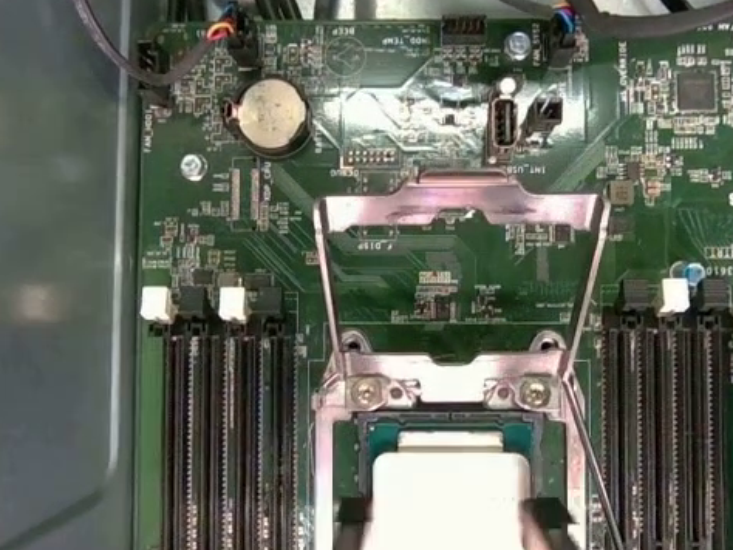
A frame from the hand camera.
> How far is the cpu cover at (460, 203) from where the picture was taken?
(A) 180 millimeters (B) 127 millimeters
B
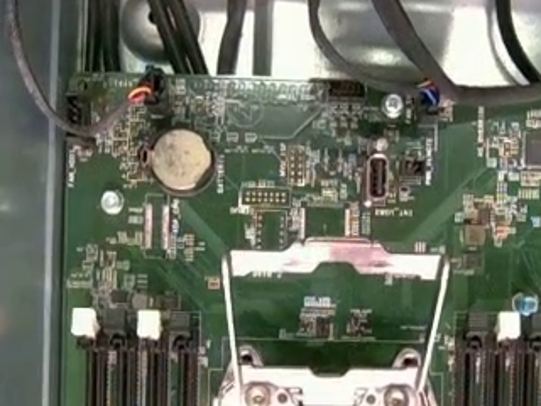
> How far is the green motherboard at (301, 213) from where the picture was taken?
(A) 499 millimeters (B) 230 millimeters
B
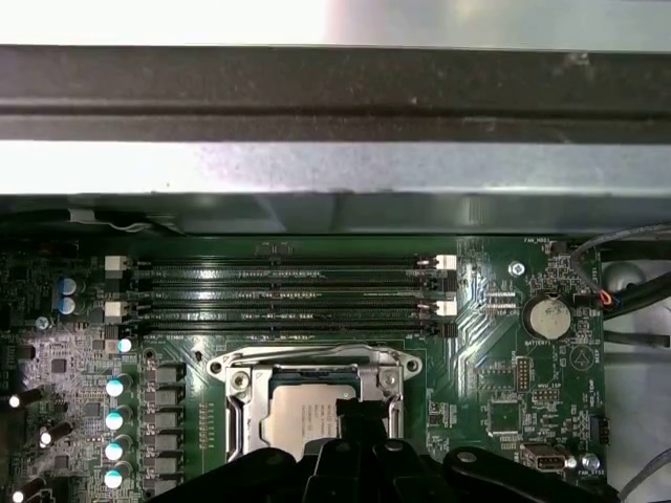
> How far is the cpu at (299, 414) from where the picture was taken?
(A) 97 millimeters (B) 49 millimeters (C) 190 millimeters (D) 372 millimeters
C
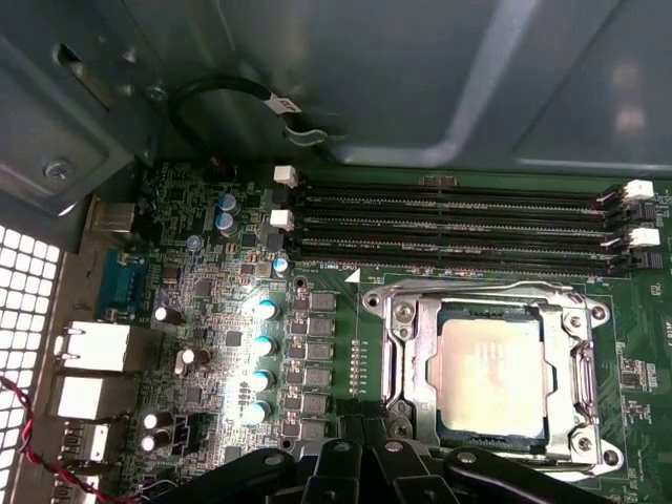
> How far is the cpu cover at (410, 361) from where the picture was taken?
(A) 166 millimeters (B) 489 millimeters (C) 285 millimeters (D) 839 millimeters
A
